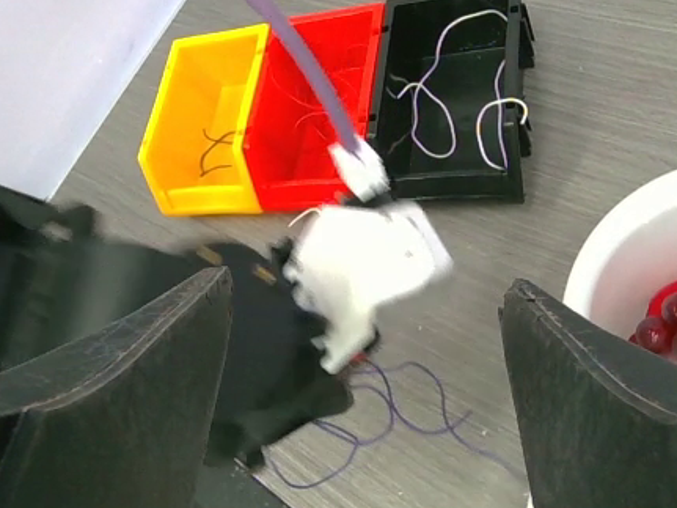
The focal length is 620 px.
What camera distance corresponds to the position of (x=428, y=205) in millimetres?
534

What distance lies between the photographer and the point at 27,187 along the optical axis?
808 millimetres

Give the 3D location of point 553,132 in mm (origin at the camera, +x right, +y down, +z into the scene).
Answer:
(182, -102, 505)

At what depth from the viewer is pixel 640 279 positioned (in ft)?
1.143

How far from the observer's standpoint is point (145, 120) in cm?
73.7

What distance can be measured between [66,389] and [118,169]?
2.274ft

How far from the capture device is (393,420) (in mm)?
484

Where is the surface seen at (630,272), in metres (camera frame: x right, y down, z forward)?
(0.165, 0.011, 0.339)

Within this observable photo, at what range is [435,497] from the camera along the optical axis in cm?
45.2

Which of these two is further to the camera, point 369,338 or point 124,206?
point 124,206

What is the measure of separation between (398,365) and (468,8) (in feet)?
1.006

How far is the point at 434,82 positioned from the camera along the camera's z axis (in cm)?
56.8

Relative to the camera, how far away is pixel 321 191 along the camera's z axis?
540mm

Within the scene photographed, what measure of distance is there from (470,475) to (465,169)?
0.807 feet

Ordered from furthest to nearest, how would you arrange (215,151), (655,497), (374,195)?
(215,151) > (374,195) > (655,497)

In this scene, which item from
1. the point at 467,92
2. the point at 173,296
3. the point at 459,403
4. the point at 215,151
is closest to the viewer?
the point at 173,296

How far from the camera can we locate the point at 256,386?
0.194 meters

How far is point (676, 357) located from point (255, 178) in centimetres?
36.7

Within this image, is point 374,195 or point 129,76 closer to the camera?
point 374,195

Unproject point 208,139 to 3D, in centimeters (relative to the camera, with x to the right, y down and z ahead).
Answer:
(-14.0, -12.4, 66.7)

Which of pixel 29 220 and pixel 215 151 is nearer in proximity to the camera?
pixel 29 220

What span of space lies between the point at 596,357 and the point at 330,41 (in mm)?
537

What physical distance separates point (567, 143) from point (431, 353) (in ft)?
0.675
